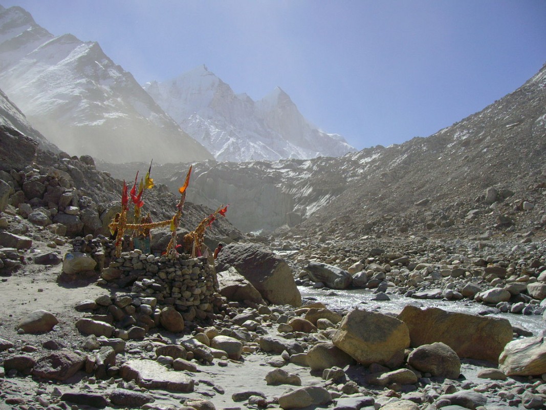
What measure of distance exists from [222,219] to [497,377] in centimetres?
2981

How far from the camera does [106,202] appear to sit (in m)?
17.3

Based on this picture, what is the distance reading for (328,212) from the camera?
44625mm

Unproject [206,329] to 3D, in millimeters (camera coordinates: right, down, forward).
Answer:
(-1225, 2294, 7707)

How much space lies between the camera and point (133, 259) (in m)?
8.48

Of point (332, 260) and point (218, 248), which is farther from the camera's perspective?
point (332, 260)

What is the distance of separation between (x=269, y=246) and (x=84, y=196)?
18.7 metres

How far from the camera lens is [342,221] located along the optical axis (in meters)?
36.8

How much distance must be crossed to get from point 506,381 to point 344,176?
53.6 meters

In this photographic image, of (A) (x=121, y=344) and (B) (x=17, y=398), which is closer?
(B) (x=17, y=398)

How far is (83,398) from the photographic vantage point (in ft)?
13.8

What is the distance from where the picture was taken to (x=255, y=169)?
7212 cm

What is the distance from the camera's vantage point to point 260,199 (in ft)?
210

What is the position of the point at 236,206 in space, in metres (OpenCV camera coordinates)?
(-5.52, 0.19, 63.59)

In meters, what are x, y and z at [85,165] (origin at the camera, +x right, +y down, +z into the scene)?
(-8.88, -1.88, 19.84)

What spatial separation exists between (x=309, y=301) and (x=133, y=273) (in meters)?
6.76

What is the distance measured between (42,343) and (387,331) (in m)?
4.63

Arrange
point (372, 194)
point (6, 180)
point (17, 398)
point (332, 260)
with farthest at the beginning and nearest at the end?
point (372, 194) → point (332, 260) → point (6, 180) → point (17, 398)

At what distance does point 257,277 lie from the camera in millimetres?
11992

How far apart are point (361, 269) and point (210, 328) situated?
1143 centimetres

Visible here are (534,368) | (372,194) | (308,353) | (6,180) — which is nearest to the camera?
(534,368)

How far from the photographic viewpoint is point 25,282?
317 inches

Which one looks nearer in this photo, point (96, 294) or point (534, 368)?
point (534, 368)
